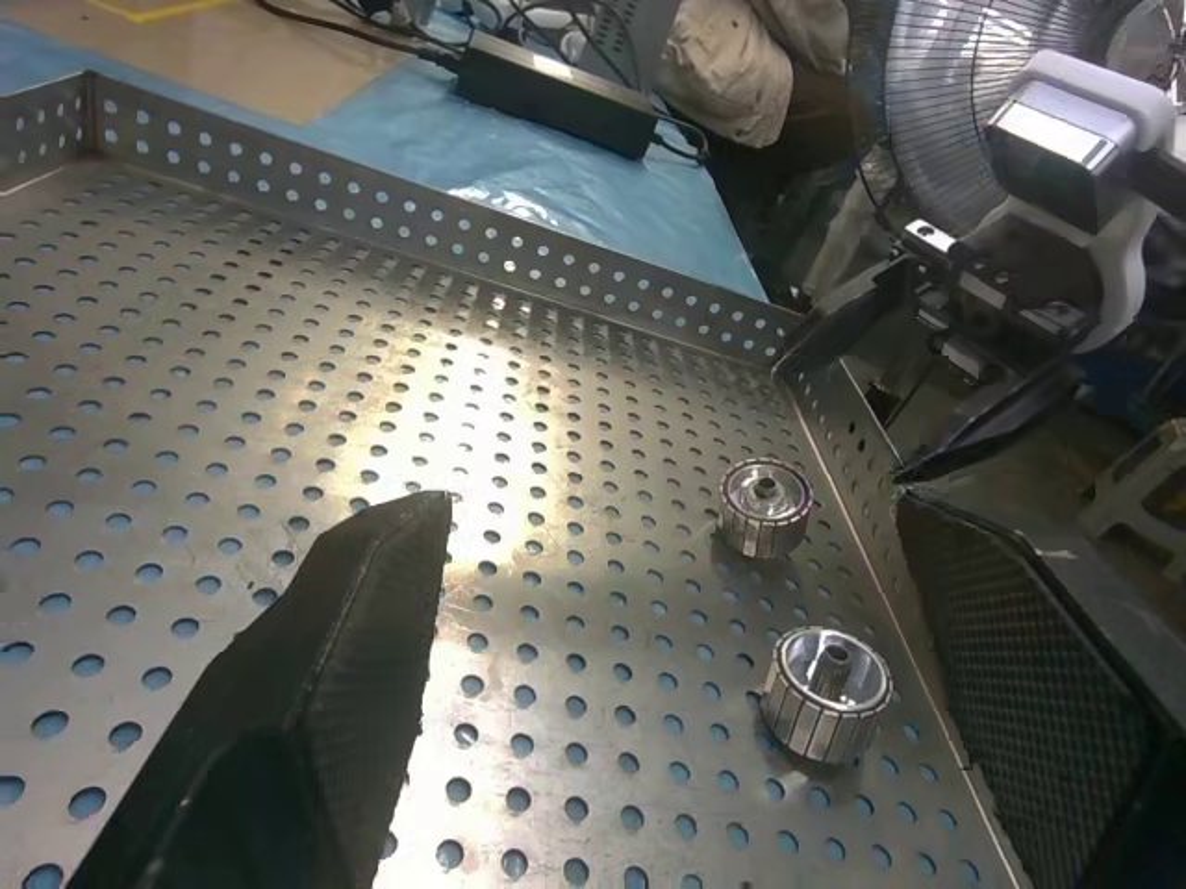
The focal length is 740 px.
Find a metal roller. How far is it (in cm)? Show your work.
Position in the image: (829, 686)
Edge pixels: (804, 757), (845, 634)
Size in the image = √((845 - 804)² + (757 - 634)²) = 130 px
Real size ≈ 4.0 cm
Depth = focal length · real size / size in the image = 740 · 4.0 / 130 = 22.8 cm
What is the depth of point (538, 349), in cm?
36.2
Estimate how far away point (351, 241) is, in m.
0.388
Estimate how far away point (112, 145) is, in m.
0.366
